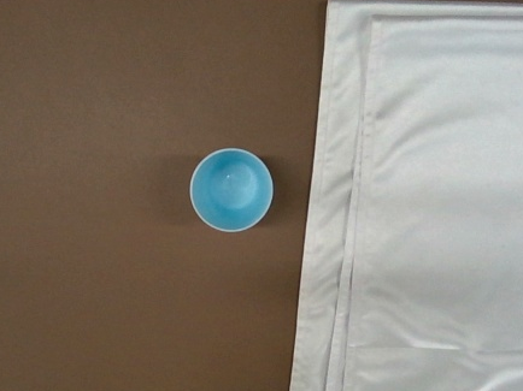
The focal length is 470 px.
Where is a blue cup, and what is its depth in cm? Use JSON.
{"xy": [230, 184], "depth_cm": 50.6}
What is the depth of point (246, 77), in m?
0.489
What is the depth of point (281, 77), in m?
0.487
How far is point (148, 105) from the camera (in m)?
0.499
